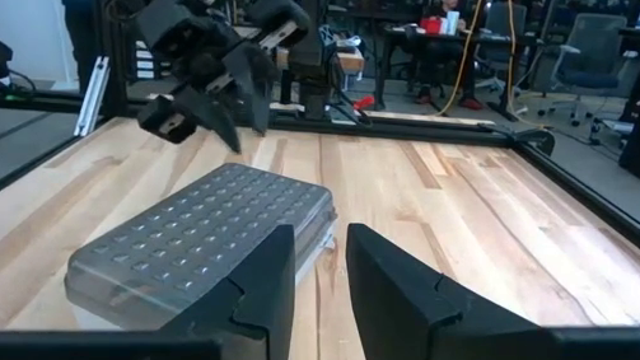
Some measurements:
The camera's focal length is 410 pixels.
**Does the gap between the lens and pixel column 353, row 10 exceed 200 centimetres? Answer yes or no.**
Yes

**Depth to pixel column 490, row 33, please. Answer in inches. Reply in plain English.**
Looking through the camera, pixel column 490, row 33 is about 132 inches away.

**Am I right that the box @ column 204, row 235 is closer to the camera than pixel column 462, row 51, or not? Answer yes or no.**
Yes

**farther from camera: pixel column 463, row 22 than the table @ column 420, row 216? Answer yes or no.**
Yes

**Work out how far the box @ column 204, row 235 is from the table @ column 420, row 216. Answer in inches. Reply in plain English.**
The segment joining the box @ column 204, row 235 and the table @ column 420, row 216 has a length of 11 inches.

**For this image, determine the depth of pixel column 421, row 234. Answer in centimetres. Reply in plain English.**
In this image, the depth of pixel column 421, row 234 is roughly 46 centimetres.

